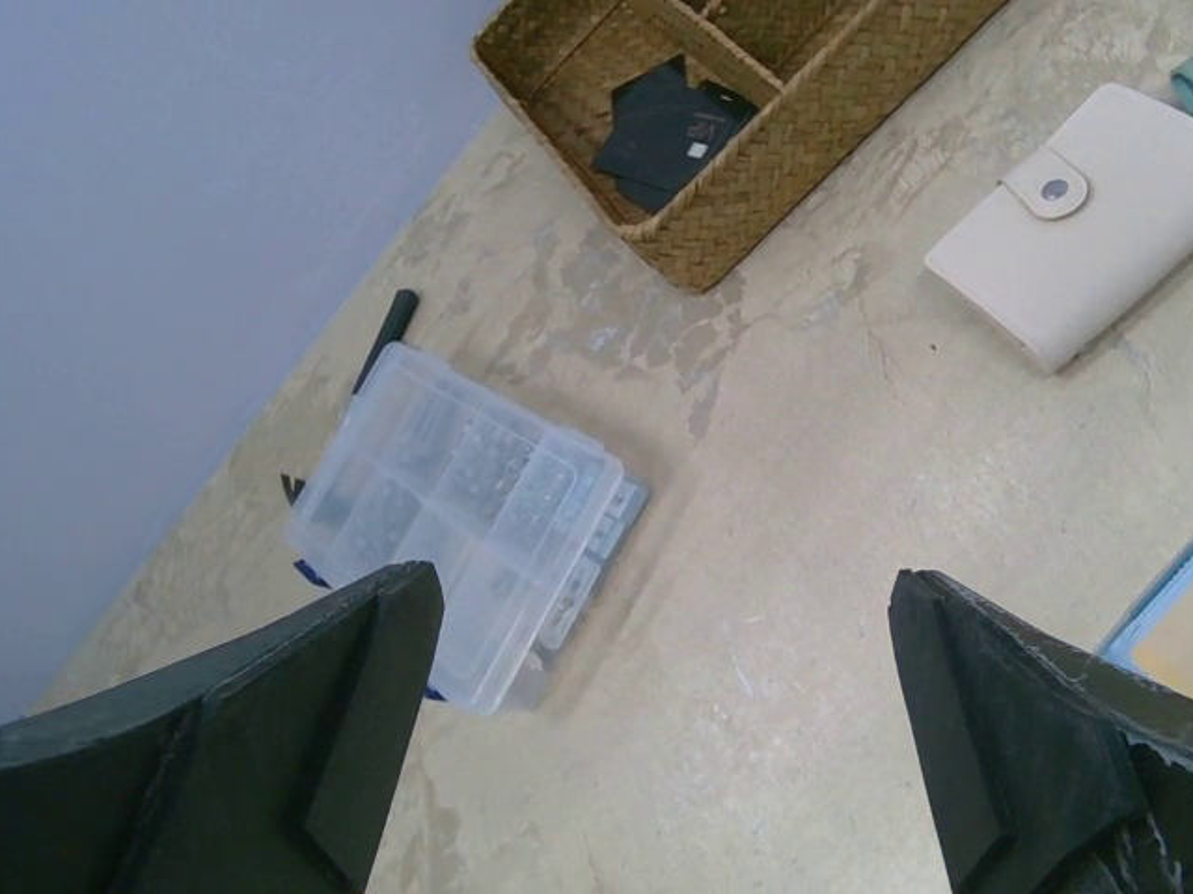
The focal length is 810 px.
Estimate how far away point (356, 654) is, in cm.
11.2
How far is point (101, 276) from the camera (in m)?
0.502
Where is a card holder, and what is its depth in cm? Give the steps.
Location: (1136, 181)
Edges: (1034, 151), (1156, 281)
Span in pixels = sqrt((1156 - 1034)^2 + (281 - 151)^2) = 178 px
Real span: about 7.3 cm
Depth = focal length * real span / span in pixels = 810 * 7.3 / 178 = 33.2 cm
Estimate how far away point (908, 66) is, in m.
0.385
